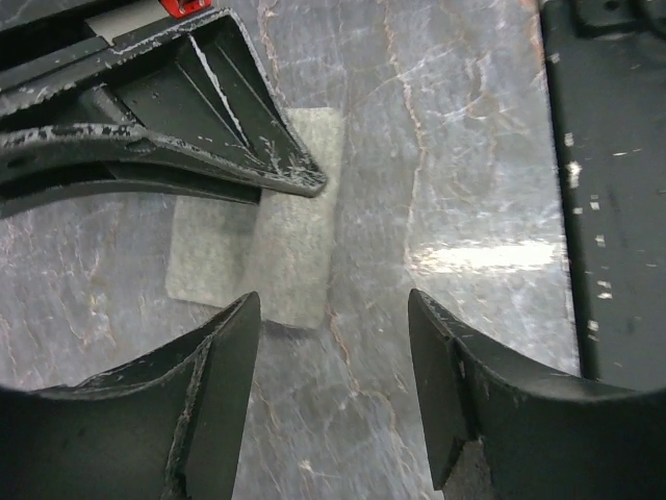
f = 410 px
The distance between the lens and the spot at pixel (218, 300) is 8.4 inches.
The distance between the lens and the spot at pixel (376, 307) is 7.9 inches.
The distance between the lens and the spot at pixel (29, 239) is 9.7 inches.
The distance between the lens and the grey table at (468, 156) is 8.2 inches.
The distance between the lens and the spot at pixel (483, 368) is 3.2 inches.
The distance between the lens and the spot at pixel (241, 153) is 6.3 inches.
The spot at pixel (362, 235) lies at roughly 8.2 inches from the camera.
